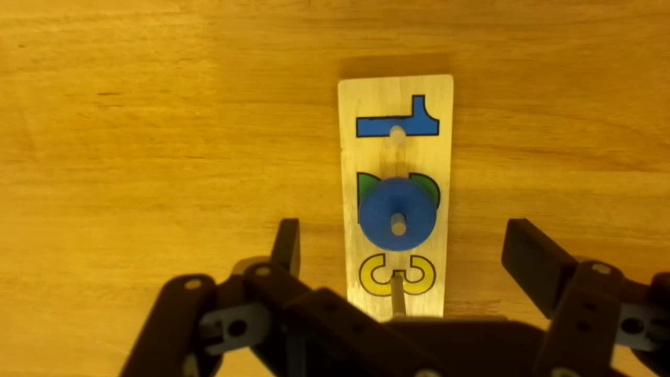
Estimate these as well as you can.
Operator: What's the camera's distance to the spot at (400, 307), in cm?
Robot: ~20.7 cm
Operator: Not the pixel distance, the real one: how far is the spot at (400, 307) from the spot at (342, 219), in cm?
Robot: ~5.6 cm
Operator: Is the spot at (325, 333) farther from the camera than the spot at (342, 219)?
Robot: no
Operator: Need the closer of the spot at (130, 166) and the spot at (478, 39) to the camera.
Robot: the spot at (478, 39)
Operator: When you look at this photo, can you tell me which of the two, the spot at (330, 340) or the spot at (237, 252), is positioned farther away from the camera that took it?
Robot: the spot at (237, 252)
